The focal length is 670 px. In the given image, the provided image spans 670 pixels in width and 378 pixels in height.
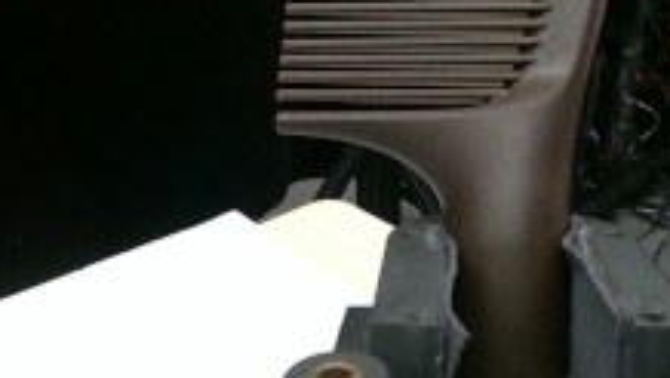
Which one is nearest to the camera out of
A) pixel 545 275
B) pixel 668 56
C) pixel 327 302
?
pixel 545 275

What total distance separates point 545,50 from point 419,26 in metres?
0.02

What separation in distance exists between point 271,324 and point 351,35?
1.147 feet

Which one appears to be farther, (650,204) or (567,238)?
(650,204)

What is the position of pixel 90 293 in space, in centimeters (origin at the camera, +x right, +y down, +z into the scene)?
(-15.6, 6.9, 46.4)

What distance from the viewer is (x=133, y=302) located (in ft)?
1.48

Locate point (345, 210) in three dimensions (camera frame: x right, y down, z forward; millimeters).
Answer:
(11, 18, 562)

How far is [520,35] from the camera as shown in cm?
8.4

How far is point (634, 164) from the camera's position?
5.701 ft

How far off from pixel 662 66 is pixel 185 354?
5.569 ft

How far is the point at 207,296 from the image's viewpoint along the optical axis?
17.85 inches

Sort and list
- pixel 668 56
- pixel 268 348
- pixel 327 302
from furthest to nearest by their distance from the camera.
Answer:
1. pixel 668 56
2. pixel 327 302
3. pixel 268 348

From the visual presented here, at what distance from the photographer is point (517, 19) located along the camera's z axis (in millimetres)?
84

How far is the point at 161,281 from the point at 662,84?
1.65m

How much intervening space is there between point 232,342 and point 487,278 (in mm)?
343

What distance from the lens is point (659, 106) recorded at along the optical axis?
175.2 centimetres

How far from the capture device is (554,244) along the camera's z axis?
3.32 inches

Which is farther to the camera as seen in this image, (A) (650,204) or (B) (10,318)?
(A) (650,204)

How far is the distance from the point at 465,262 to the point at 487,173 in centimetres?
1.2

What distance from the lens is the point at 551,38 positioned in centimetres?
8.2

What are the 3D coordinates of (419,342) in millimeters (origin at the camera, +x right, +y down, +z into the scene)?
(9, 16, 69)

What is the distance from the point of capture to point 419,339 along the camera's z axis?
69mm
